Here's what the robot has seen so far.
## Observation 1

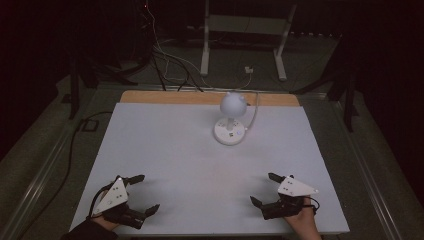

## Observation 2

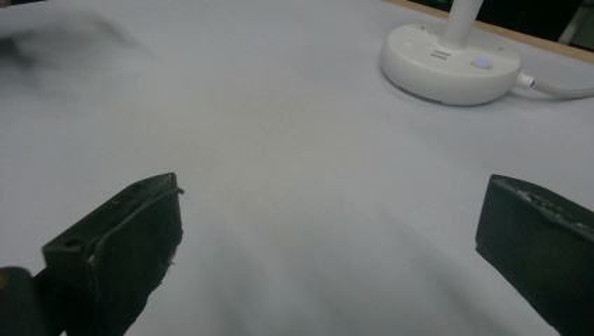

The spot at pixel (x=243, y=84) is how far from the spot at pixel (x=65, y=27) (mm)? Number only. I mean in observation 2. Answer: 255
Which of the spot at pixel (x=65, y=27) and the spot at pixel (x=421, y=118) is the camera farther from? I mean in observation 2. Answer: spot at pixel (x=65, y=27)
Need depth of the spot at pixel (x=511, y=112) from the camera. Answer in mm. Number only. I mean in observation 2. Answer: 253
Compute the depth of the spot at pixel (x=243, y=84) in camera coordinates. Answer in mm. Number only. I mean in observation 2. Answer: 274
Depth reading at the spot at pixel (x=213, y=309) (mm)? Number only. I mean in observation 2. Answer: 135
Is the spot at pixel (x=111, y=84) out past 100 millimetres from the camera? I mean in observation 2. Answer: Yes
